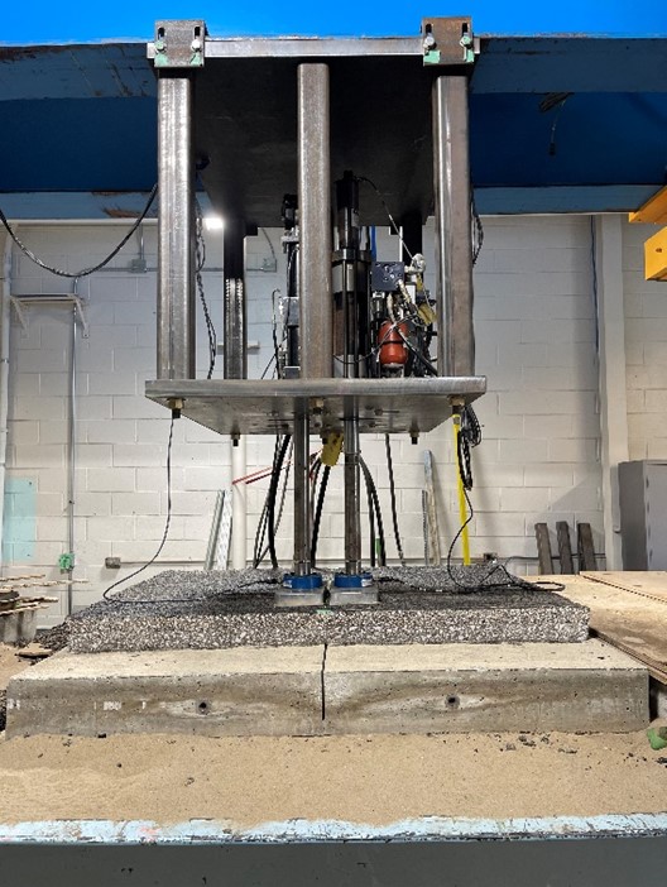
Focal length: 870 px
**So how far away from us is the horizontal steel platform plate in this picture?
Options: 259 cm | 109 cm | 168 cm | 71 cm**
259 cm

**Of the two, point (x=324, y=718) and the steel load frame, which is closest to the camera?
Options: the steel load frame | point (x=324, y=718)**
point (x=324, y=718)

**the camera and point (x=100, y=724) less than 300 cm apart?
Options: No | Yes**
Yes

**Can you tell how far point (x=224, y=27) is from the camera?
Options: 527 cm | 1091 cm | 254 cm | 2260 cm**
254 cm

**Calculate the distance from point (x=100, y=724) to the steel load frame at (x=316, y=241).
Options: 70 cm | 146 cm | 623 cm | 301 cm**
146 cm

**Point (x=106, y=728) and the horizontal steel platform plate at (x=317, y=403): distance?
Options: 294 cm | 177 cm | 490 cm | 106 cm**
106 cm

